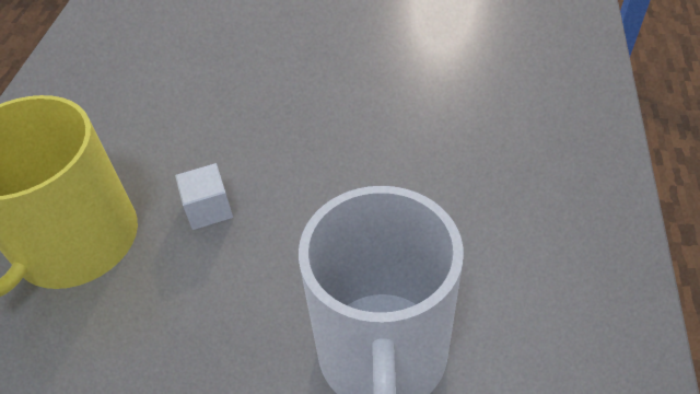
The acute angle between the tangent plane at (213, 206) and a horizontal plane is 90 degrees.
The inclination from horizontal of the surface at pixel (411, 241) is 90 degrees.
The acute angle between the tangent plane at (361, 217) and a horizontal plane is 90 degrees.
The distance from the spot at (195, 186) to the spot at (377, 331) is 20.3 centimeters.
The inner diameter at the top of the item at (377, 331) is 6.9 centimeters.
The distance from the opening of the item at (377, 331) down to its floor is 10.1 centimeters.
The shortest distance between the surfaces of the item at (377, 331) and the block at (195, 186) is 10.6 centimeters.
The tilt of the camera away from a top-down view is 40 degrees.
